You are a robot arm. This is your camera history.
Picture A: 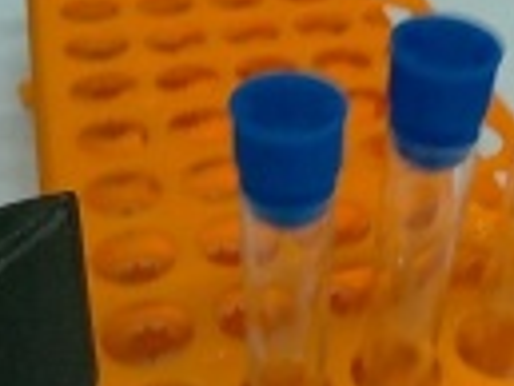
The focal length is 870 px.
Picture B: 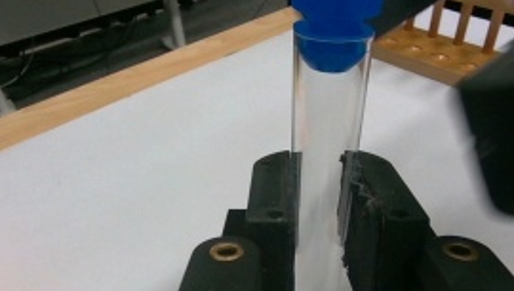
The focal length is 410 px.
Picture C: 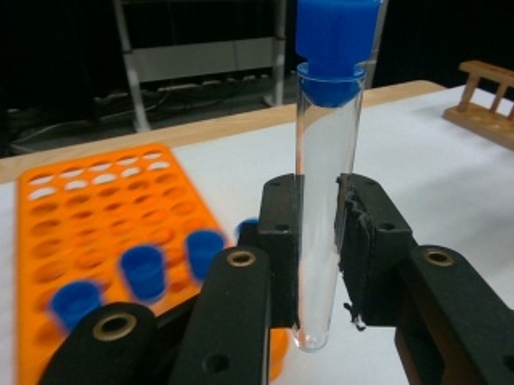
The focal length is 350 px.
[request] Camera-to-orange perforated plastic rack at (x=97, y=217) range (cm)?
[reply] The camera is separated from the orange perforated plastic rack at (x=97, y=217) by 26.3 cm.
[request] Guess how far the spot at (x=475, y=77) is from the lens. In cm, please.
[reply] Measured from the camera, the spot at (x=475, y=77) is 47.1 cm away.
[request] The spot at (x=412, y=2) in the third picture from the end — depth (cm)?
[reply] Along the camera's viewing axis, the spot at (x=412, y=2) in the third picture from the end is 28.6 cm out.
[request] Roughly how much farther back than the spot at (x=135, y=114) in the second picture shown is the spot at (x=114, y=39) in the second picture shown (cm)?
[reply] Compared with the spot at (x=135, y=114) in the second picture shown, the spot at (x=114, y=39) in the second picture shown is farther from the lens by 171.0 cm.
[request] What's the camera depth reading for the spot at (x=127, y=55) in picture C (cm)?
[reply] The spot at (x=127, y=55) in picture C lies at roughly 155.6 cm from the camera.
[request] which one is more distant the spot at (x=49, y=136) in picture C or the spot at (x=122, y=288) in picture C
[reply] Seen from the camera, of the spot at (x=49, y=136) in picture C and the spot at (x=122, y=288) in picture C the further one is the spot at (x=49, y=136) in picture C.
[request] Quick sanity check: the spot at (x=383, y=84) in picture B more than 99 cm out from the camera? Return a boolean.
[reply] false
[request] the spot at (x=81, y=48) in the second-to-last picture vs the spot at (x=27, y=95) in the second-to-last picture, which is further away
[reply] Measured from the camera, the farther of the spot at (x=81, y=48) in the second-to-last picture and the spot at (x=27, y=95) in the second-to-last picture is the spot at (x=81, y=48) in the second-to-last picture.
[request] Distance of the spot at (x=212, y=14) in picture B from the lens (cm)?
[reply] Seen from the camera, the spot at (x=212, y=14) in picture B lies at a depth of 231.7 cm.
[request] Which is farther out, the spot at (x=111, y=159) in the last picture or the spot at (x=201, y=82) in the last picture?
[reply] For the spot at (x=111, y=159) in the last picture versus the spot at (x=201, y=82) in the last picture, the deeper object is the spot at (x=201, y=82) in the last picture.
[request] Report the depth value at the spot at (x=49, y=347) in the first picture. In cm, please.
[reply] The camera sees the spot at (x=49, y=347) in the first picture at a depth of 8.5 cm.
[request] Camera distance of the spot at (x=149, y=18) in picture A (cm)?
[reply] The z-distance from the camera to the spot at (x=149, y=18) in picture A is 27.8 cm.
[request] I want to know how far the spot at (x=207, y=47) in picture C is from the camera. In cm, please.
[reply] The scene depth at the spot at (x=207, y=47) in picture C is 172.4 cm.
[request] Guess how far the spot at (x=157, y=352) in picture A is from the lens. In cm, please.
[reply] In camera coordinates, the spot at (x=157, y=352) in picture A has a depth of 18.5 cm.
